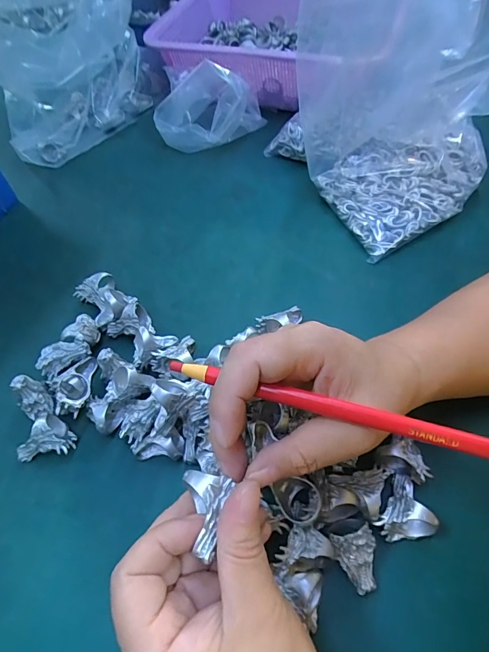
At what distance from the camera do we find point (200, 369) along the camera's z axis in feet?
0.619

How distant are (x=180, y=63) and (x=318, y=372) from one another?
477 mm

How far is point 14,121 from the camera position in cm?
50.7

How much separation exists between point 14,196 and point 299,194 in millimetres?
328

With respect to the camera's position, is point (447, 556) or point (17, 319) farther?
point (17, 319)

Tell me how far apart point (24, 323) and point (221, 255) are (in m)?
0.197

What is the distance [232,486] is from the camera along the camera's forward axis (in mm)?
179

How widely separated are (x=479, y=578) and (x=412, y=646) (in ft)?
0.184

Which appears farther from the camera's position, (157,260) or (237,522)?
(157,260)

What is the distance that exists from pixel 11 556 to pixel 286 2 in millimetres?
688

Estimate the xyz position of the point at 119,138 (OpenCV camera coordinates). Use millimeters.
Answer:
(-170, -254, 521)

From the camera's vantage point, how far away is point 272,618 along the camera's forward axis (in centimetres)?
15.3

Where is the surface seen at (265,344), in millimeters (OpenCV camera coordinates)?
(9, 8, 173)

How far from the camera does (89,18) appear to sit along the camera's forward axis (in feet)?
1.557

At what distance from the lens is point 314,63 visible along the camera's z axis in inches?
16.23

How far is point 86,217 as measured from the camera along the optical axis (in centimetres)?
43.2

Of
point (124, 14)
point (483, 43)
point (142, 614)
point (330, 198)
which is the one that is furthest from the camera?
point (124, 14)

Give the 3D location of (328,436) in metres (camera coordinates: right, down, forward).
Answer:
(0.039, 0.051, 0.179)

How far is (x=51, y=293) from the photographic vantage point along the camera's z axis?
37.5 centimetres

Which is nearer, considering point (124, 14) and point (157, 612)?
point (157, 612)

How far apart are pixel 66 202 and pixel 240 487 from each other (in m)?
0.416

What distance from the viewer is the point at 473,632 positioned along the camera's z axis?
217mm

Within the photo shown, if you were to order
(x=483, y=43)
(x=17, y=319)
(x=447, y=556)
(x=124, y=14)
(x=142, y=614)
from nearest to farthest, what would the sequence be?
(x=142, y=614)
(x=447, y=556)
(x=483, y=43)
(x=17, y=319)
(x=124, y=14)
